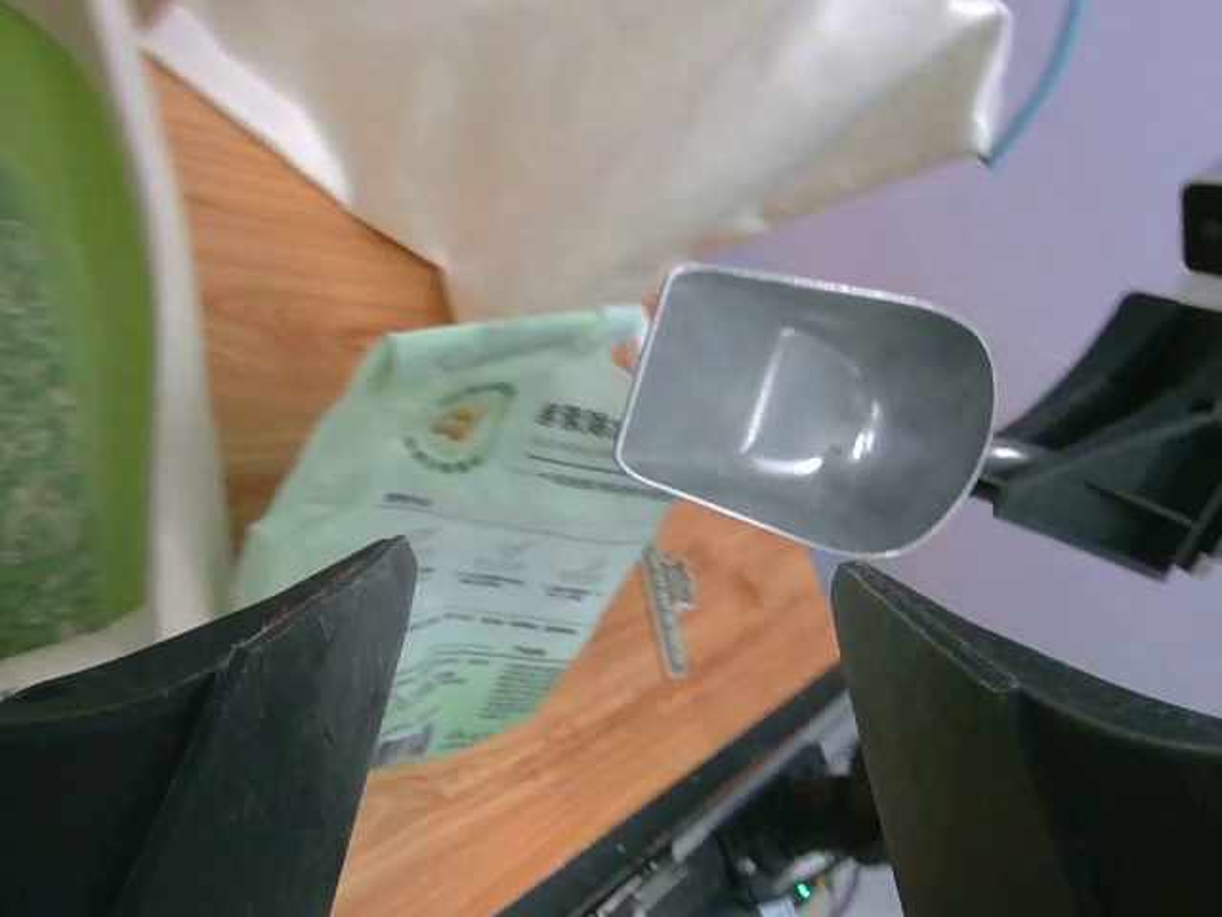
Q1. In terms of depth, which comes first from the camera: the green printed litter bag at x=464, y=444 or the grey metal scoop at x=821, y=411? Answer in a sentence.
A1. In the comparison between the green printed litter bag at x=464, y=444 and the grey metal scoop at x=821, y=411, the closer to the camera is the grey metal scoop.

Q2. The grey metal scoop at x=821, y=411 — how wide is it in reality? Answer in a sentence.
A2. Side to side, the width of the grey metal scoop at x=821, y=411 is about 7.4 centimeters.

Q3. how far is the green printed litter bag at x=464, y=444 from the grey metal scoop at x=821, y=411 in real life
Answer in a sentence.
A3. The green printed litter bag at x=464, y=444 lies at a distance from the grey metal scoop at x=821, y=411 of about 13.7 centimeters.

